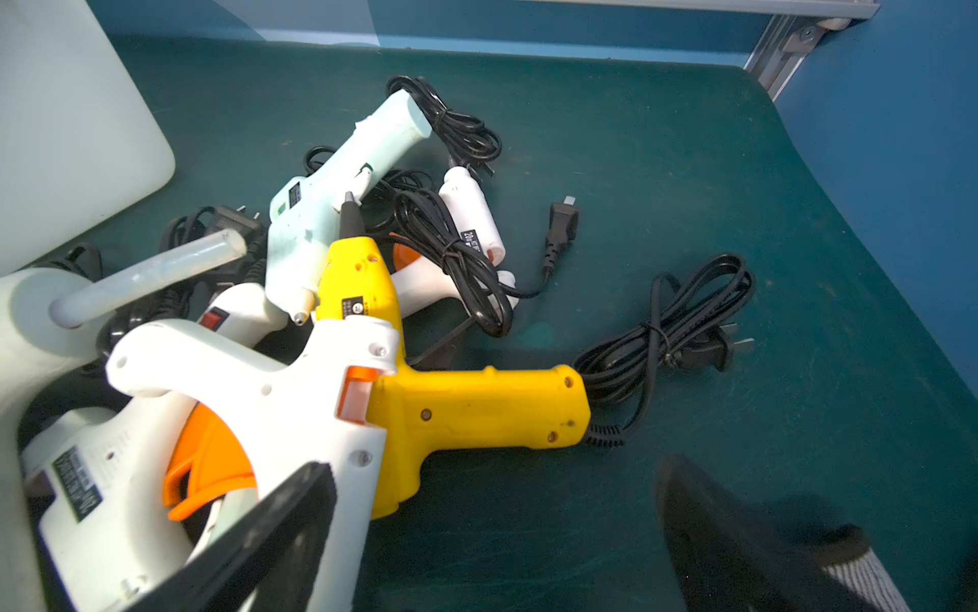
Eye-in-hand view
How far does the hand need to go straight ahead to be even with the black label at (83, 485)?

14 mm more.

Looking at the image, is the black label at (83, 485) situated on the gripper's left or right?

It's left for the black label at (83, 485).

